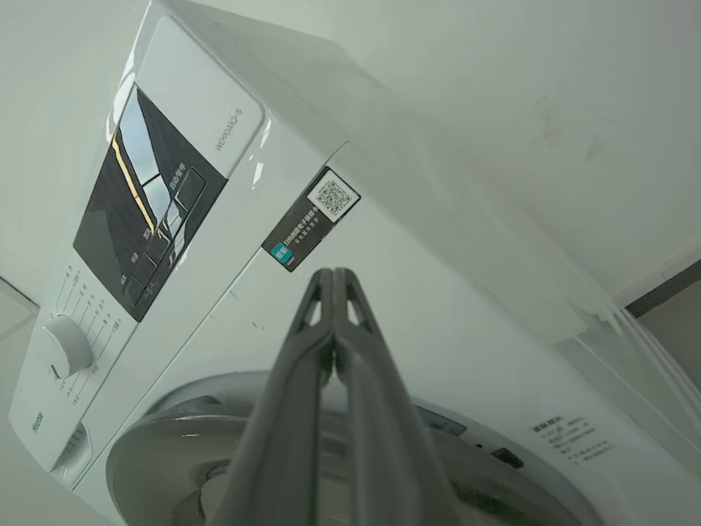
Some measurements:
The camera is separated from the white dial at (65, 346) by 293mm.
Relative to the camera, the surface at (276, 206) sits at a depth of 200mm.
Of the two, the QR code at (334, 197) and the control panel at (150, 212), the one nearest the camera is the QR code.
